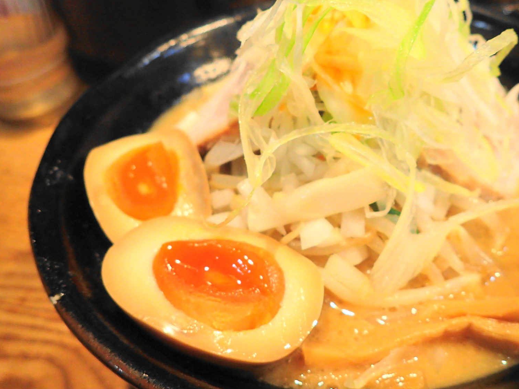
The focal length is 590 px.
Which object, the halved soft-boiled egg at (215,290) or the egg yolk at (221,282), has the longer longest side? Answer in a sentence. The bigger of the two, the halved soft-boiled egg at (215,290) or the egg yolk at (221,282), is the halved soft-boiled egg.
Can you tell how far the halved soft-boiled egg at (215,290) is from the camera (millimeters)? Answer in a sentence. The halved soft-boiled egg at (215,290) appears at a camera distance of 142 mm.
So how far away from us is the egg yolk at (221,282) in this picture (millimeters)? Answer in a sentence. The estimated depth of the egg yolk at (221,282) from the camera is 143 mm.
